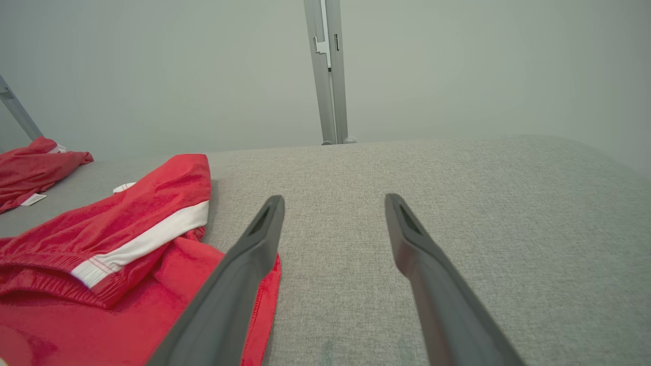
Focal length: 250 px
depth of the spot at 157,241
0.209 m.
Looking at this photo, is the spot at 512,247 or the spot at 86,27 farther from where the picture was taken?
The spot at 86,27.
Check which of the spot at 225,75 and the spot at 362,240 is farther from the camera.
The spot at 225,75.
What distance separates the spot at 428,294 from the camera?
0.066 m.
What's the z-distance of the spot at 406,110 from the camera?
0.663 m.
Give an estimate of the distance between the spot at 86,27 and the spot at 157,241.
0.772 m.
